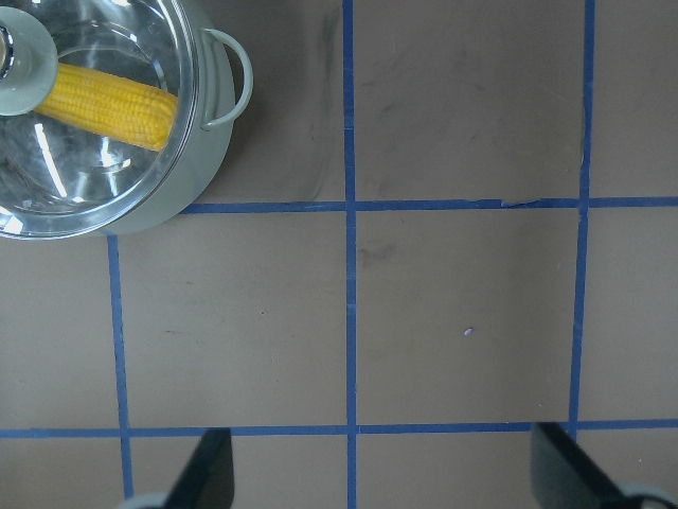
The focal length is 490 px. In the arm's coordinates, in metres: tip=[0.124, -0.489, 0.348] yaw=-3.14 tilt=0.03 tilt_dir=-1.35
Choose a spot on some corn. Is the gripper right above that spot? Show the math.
Corn: at (125, 110)
Where the gripper would land: (356, 288)
Offset right in the picture: about -0.187 m
Offset up in the picture: about 0.162 m
Picture right, in the arm's axes = (cos(yaw), sin(yaw)) = (cos(-3.14), sin(-3.14)) = (-1.000, -0.002)
Picture up, in the arm's axes = (-sin(yaw), cos(yaw)) = (0.002, -1.000)
Move = offset right * picture right + offset up * picture up = -0.187 * (-1.000, -0.002) + 0.162 * (0.002, -1.000) = (0.187, -0.162) m
New position = tip + move = (0.124, -0.489) + (0.187, -0.162) = (0.311, -0.651) m
Length of the move = sqrt(0.187^2 + (-0.162)^2) = 0.247 m
Lined up (within 0.02 m)? 0.247 >= 0.02, so no
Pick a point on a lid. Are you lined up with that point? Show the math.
Lid: at (71, 179)
Where the gripper would land: (356, 288)
Offset right in the picture: about -0.260 m
Offset up in the picture: about 0.112 m
Picture right, in the arm's axes = (cos(yaw), sin(yaw)) = (cos(-3.14), sin(-3.14)) = (-1.000, -0.002)
Picture up, in the arm's axes = (-sin(yaw), cos(yaw)) = (0.002, -1.000)
Move = offset right * picture right + offset up * picture up = -0.260 * (-1.000, -0.002) + 0.112 * (0.002, -1.000) = (0.260, -0.111) m
New position = tip + move = (0.124, -0.489) + (0.260, -0.111) = (0.384, -0.600) m
Length of the move = sqrt(0.260^2 + (-0.111)^2) = 0.283 m
Lined up (within 0.02 m)? 0.283 >= 0.02, so no
